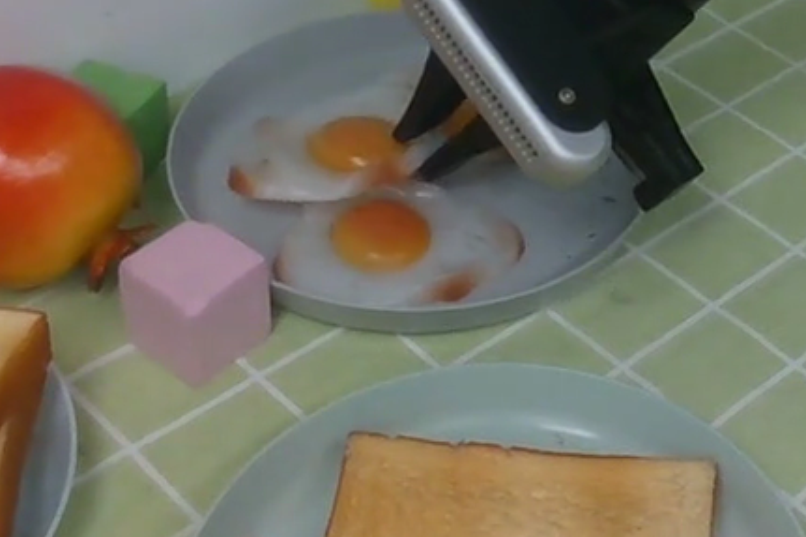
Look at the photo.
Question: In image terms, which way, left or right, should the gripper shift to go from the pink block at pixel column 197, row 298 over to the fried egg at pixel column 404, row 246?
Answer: right

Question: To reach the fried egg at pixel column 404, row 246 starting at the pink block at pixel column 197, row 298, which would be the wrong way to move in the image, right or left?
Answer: left

